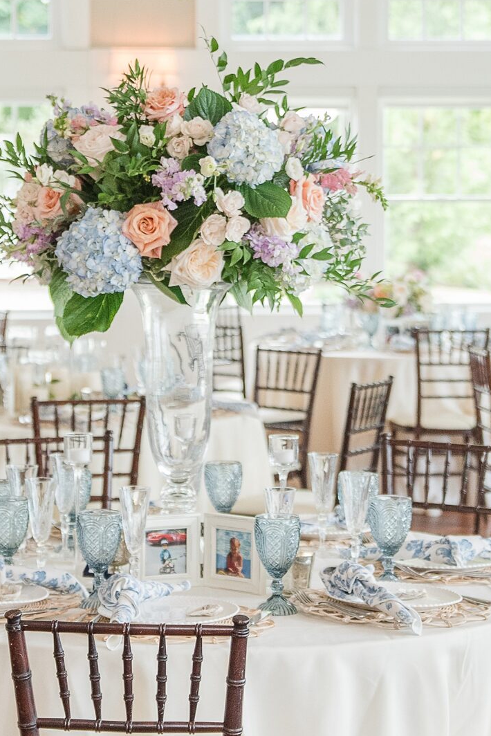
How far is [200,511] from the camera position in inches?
158

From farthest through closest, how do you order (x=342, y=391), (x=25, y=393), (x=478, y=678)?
(x=342, y=391) > (x=25, y=393) > (x=478, y=678)

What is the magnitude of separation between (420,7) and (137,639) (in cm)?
977

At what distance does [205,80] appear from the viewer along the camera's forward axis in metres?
11.8

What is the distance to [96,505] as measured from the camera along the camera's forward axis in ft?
19.1

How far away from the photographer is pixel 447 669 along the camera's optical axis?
3.23 meters

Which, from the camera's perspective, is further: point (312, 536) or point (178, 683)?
point (312, 536)

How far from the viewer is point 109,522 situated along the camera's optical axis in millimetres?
3408

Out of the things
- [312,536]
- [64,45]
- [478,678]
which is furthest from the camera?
[64,45]

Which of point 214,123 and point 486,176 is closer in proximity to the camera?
point 214,123

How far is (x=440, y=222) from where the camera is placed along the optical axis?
40.8 ft

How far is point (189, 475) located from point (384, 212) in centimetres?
825

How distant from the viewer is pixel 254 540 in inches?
136

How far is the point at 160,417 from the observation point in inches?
155

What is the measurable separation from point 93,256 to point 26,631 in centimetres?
105

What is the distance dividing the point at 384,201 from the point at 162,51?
25.3ft

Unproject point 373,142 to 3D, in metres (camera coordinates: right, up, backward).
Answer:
(0.93, 1.63, -12.20)

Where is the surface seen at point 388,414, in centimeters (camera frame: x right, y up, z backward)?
(77, -25, -906)

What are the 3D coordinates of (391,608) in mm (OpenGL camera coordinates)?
(284, -468, -3268)

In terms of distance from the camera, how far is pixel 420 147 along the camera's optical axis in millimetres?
12370

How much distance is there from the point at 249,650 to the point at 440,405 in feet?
19.7

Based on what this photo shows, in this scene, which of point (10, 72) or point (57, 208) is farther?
point (10, 72)

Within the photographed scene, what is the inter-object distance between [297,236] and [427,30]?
8.89 m
